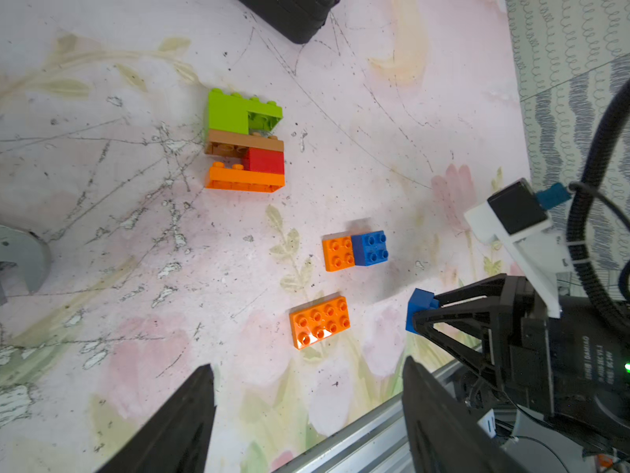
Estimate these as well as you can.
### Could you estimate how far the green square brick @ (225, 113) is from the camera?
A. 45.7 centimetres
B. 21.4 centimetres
B

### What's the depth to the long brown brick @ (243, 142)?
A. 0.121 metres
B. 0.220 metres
B

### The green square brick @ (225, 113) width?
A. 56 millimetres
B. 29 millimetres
B

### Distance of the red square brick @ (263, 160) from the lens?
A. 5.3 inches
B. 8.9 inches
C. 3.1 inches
B

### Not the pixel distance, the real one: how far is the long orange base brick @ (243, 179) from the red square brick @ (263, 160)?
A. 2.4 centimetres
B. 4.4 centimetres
A

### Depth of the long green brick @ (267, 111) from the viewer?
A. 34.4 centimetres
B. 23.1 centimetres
B

